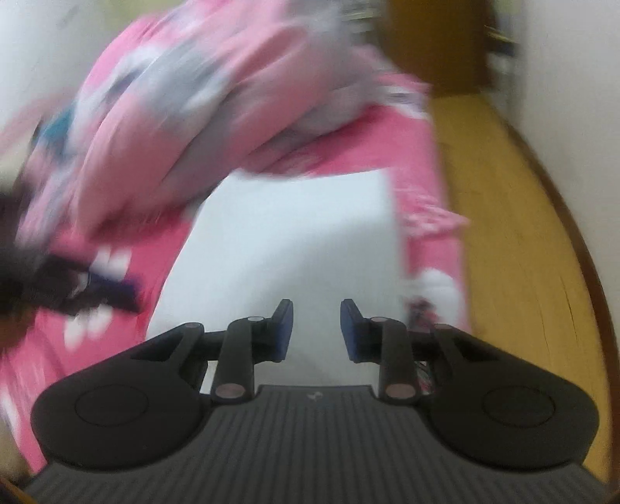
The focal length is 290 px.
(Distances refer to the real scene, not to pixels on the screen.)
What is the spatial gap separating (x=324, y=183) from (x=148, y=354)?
0.919 ft

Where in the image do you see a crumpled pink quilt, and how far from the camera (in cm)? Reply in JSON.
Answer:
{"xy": [186, 116], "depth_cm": 40.5}

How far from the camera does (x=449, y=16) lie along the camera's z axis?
55.27 inches

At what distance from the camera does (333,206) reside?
0.29 metres

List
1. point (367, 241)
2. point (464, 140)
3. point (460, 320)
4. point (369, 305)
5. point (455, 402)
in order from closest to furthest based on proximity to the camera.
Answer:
point (455, 402), point (369, 305), point (367, 241), point (460, 320), point (464, 140)

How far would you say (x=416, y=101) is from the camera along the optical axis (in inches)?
28.58

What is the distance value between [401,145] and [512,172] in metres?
0.96

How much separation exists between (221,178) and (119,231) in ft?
0.96

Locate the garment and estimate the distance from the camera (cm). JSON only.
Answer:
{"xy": [295, 248], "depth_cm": 26.9}

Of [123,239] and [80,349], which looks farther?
[123,239]

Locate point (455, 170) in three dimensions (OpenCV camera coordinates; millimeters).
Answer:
(659, -321, 1214)

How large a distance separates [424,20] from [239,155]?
1.85 metres

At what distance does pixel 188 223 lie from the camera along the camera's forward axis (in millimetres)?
517

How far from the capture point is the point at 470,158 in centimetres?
124.4

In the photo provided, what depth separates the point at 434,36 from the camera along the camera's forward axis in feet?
5.04

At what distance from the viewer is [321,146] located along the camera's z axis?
1.934 ft

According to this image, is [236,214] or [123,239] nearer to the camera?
[236,214]

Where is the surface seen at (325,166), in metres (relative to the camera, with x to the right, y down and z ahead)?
(0.021, -0.135, 0.533)

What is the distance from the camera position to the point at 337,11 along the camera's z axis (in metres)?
0.47
